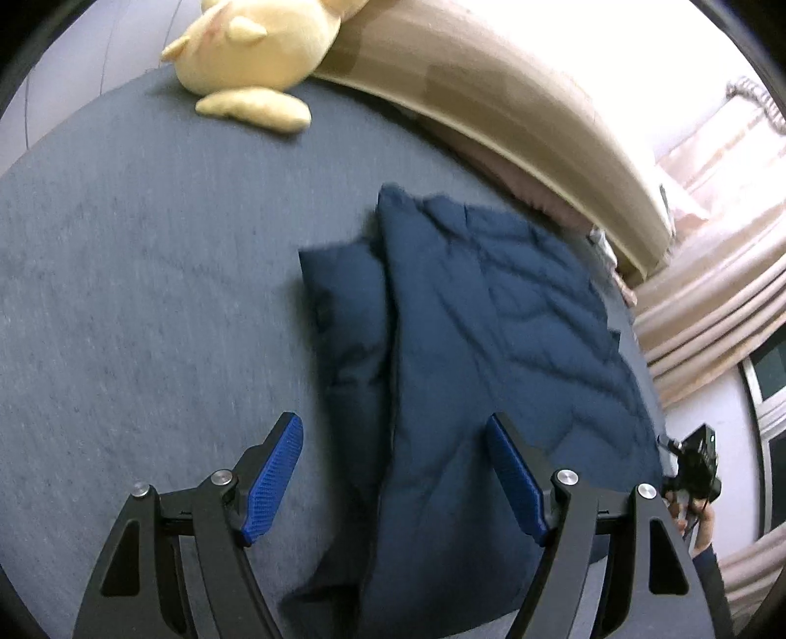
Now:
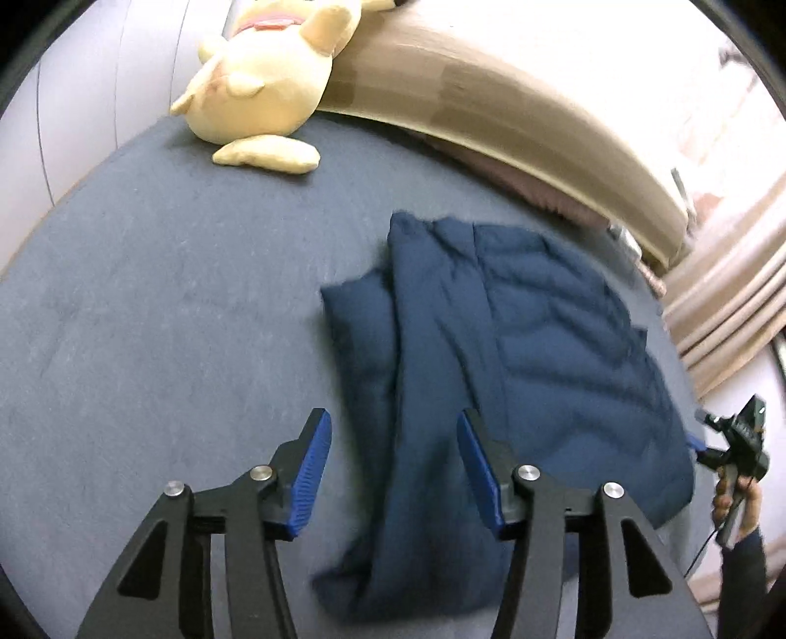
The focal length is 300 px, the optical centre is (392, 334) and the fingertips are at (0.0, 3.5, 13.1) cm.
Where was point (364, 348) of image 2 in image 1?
[349, 324]
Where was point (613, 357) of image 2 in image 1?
[603, 355]
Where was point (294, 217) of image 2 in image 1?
[276, 175]
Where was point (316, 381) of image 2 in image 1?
[287, 361]
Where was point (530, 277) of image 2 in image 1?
[524, 265]
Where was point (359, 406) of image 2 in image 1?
[340, 392]
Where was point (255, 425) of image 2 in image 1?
[212, 411]
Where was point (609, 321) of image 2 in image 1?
[597, 320]
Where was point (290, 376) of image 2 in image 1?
[256, 354]
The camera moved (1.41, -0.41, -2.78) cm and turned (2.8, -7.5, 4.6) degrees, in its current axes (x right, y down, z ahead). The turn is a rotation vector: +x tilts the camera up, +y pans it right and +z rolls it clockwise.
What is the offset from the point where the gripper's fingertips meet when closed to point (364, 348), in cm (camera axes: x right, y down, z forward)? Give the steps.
In image 1: (349, 324)
Lens distortion: small
With the camera's turn undone = (349, 324) rotated by (-2.8, 7.5, -4.6) degrees = (388, 341)
Shift in x = 388 - 364 = 24 px
Pixels from centre = 388 - 392 = -4 px
Depth = (focal length * move right - pixels from centre * move ahead) / shift = (300 * 1.41 - (-4) * (-2.78)) / 24 = (423 - 11.12) / 24 = 411.88 / 24 = 17.2 cm
Right of the camera = (x - centre x) * depth / focal length = (364 - 392) * 17.2 / 300 = -1.6 cm
Down from the camera = (y - centre y) * depth / focal length = (348 - 334) * 17.2 / 300 = 0.8 cm
Offset = (right, down, depth) - fingertips = (-1.6, 0.8, 17.2) - (0.0, 3.5, 13.1) = (-1.6, -2.7, 4.1) cm
Would closing now pinch that exact spot? no
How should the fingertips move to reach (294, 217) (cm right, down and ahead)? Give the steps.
In image 1: (276, 175)
Lens distortion: too large to triangulate
Depth ~ 25.3 cm
Right of the camera ~ -9.2 cm
Down from the camera ~ -10.9 cm
Offset = (right, down, depth) - fingertips = (-9.2, -10.9, 25.3) - (0.0, 3.5, 13.1) = (-9.2, -14.4, 12.2) cm
Would closing now pinch that exact spot? no
